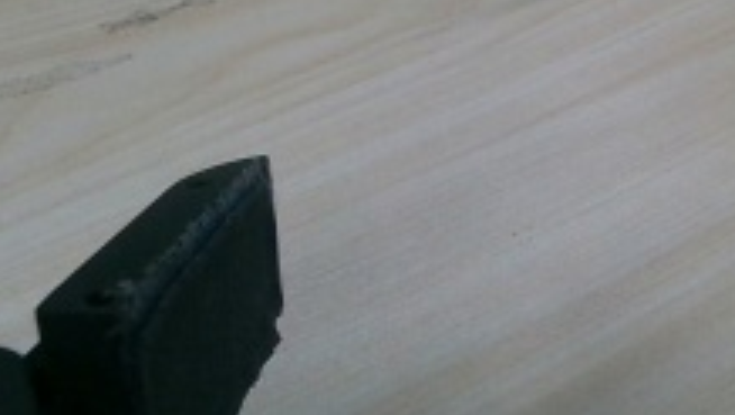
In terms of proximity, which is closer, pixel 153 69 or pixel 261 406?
pixel 261 406

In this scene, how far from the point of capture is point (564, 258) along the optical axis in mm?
169

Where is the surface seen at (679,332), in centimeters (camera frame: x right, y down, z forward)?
(7.1, 2.9, 15.9)

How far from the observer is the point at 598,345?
0.521 ft

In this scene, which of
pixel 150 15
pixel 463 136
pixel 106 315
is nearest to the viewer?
pixel 106 315

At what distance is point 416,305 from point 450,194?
0.097 feet

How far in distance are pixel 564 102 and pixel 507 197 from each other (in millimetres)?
34

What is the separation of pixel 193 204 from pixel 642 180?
0.128 m

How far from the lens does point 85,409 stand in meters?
0.072

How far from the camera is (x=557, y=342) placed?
0.524 ft

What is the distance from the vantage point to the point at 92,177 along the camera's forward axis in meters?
0.183

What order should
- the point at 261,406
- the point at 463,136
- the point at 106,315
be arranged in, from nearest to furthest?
the point at 106,315, the point at 261,406, the point at 463,136

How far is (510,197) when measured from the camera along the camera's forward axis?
17.7 centimetres

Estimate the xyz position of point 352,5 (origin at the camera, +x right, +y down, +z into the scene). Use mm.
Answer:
(-4, -57, 208)

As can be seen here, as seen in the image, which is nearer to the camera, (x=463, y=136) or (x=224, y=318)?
(x=224, y=318)

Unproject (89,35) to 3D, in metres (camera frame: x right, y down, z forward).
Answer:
(-0.071, -0.045, 0.203)

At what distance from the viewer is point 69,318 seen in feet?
0.229

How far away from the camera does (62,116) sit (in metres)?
0.191

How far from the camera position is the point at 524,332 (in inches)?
6.35

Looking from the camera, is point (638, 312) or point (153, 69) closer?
point (638, 312)

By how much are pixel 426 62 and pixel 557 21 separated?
0.042m

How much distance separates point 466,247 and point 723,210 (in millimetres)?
67

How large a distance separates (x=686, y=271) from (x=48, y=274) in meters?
0.142
